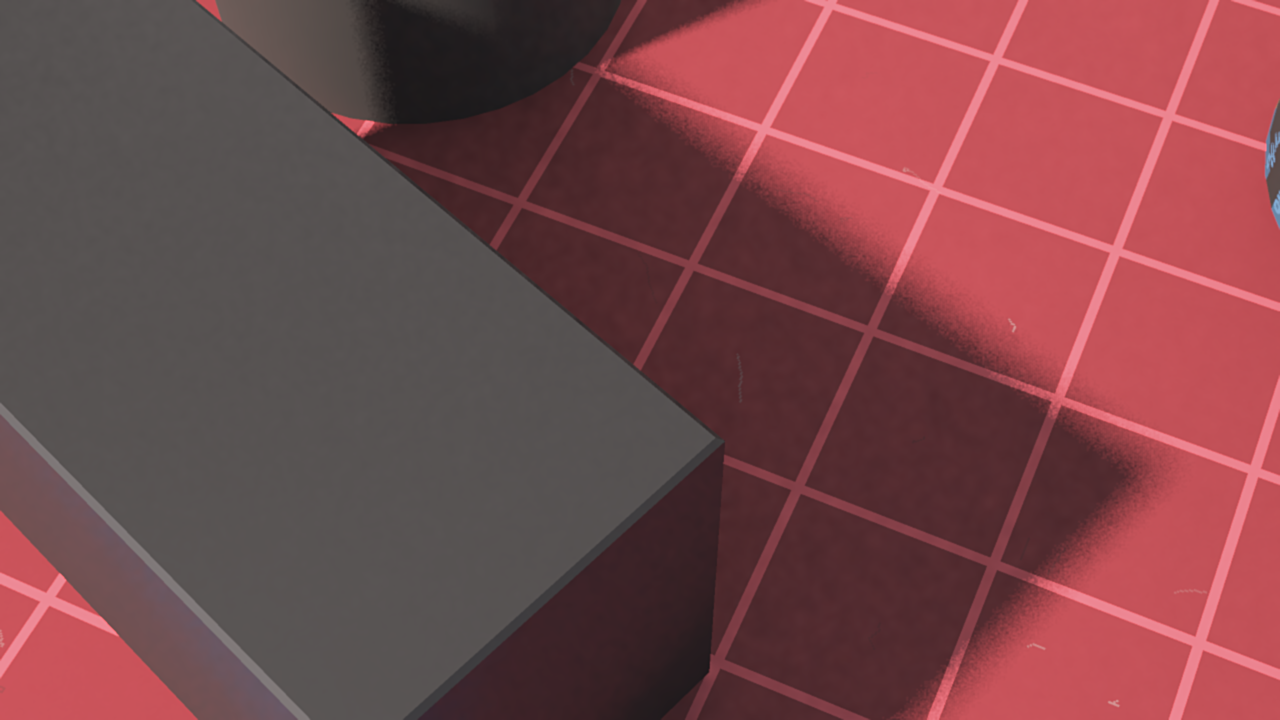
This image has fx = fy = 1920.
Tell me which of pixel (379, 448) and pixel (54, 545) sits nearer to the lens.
Pretty sure it's pixel (379, 448).
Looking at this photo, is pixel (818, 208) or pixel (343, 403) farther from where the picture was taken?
I'd go with pixel (818, 208).
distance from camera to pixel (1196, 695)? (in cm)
It's about 28 cm away.
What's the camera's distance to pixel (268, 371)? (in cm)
Estimated at 23 cm.
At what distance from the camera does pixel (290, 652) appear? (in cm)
21 cm from the camera.
